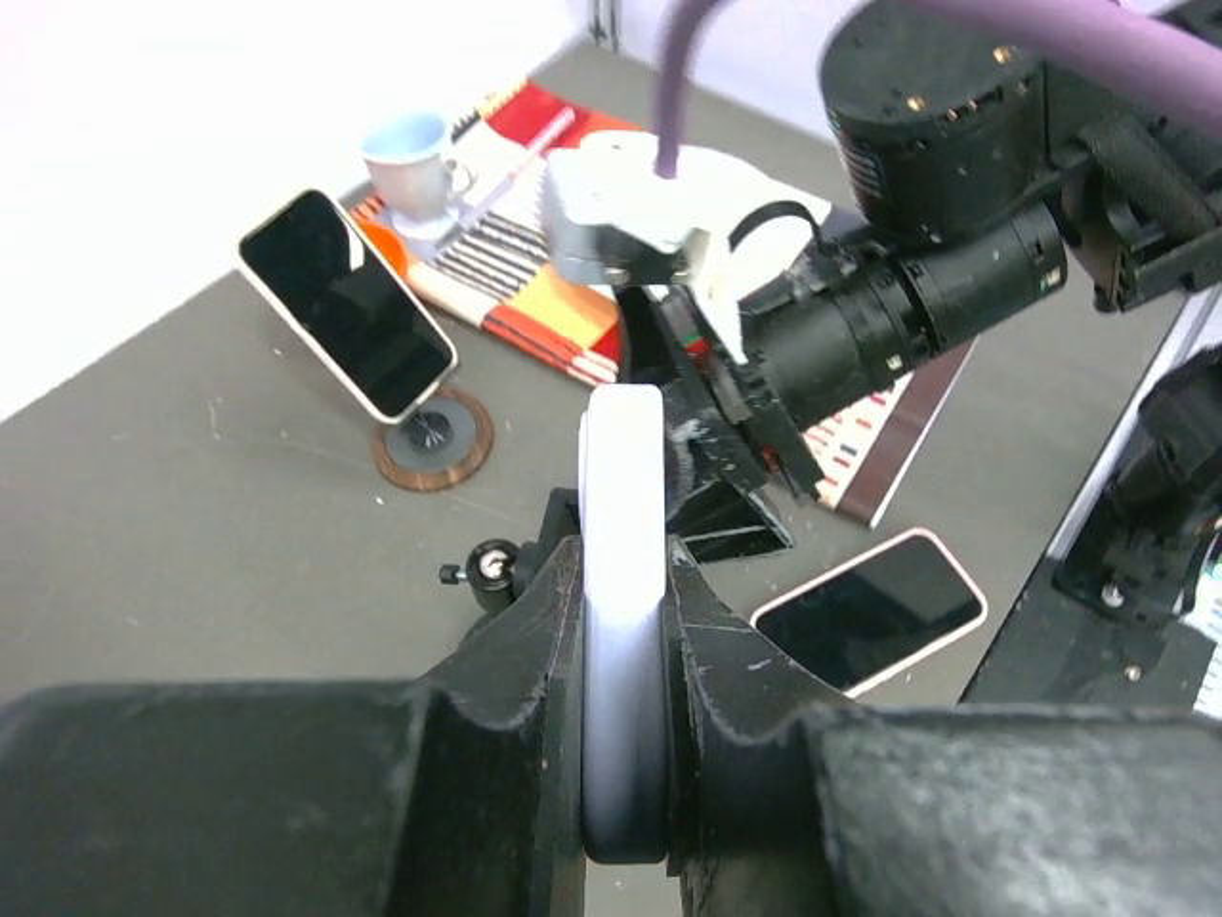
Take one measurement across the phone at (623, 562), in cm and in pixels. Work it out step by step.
Physical size ≈ 6.8 cm
Edges: (621, 386), (627, 860)
Size in the image = √((627 - 621)² + (860 - 386)²) = 474 px
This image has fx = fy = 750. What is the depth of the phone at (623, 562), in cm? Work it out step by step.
Distance = focal length × physical size / size in the image = 750 × 6.8 / 474 = 10.8 cm
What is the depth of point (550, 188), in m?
0.21
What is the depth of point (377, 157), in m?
0.63
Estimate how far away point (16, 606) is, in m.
0.52
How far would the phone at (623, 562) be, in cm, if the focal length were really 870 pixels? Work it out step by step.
Distance = focal length × physical size / size in the image = 870 × 6.8 / 474 = 12.5 cm
